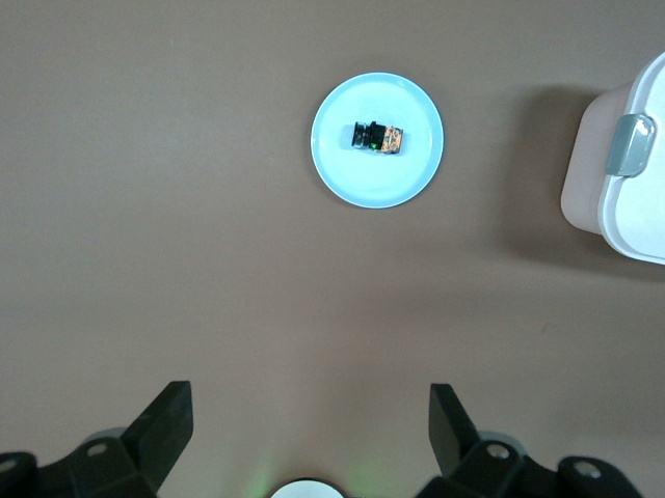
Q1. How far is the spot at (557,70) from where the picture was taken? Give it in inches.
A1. 22.2 in from the camera.

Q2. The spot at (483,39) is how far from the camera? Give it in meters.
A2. 0.558 m, roughly.

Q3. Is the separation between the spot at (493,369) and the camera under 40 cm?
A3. No

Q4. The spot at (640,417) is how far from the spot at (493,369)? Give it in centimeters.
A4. Straight line: 26.6 cm.

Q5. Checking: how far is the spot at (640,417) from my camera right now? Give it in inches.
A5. 26.1 in from the camera.

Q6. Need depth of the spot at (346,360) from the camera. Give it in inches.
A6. Depth: 25.3 in.

